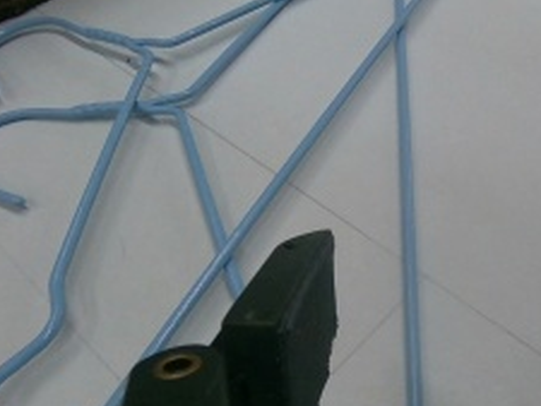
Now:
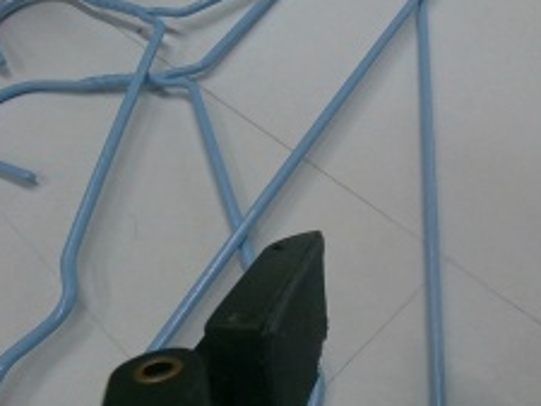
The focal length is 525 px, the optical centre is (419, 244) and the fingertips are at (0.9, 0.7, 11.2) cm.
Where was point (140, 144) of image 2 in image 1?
[128, 169]
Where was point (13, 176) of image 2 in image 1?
[2, 201]
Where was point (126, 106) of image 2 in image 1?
[114, 134]
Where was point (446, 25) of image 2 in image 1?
[423, 53]
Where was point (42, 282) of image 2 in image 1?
[30, 303]
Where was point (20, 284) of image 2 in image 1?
[9, 306]
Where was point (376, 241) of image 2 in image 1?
[356, 260]
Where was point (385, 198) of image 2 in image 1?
[365, 218]
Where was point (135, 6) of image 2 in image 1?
[125, 37]
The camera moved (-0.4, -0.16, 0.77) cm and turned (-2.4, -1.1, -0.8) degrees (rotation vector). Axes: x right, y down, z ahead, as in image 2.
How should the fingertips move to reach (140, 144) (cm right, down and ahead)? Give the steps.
Match in image 1: (128, 169)
Lens distortion: small
Without the rotation = (128, 169) rotated by (2.4, 1.1, 0.8) degrees = (140, 143)
Shift in y = 143 - 144 = -1 px, too small to triangulate
Depth ≈ 21.3 cm
Right of the camera = (x - centre x) × depth / focal length = (140 - 419) × 21.3 / 525 = -11.3 cm
Down from the camera = (y - centre y) × depth / focal length = (144 - 244) × 21.3 / 525 = -4.1 cm
Offset = (right, down, depth) - fingertips = (-11.3, -4.1, 21.3) - (0.9, 0.7, 11.2) = (-12.2, -4.8, 10.1) cm
Is that point where the fingertips would close? no
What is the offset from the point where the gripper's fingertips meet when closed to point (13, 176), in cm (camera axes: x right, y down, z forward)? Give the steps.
Match in image 1: (2, 201)
Lens distortion: small
Without the rotation = (2, 201) rotated by (2.4, 1.1, 0.8) degrees = (17, 174)
Shift in x = 17 - 13 = 4 px, too small to triangulate
Depth ≈ 20.6 cm
Right of the camera ≈ -16.1 cm
Down from the camera ≈ -2.7 cm
Offset = (right, down, depth) - fingertips = (-16.1, -2.7, 20.6) - (0.9, 0.7, 11.2) = (-17.0, -3.4, 9.4) cm
Is that point where the fingertips would close? no
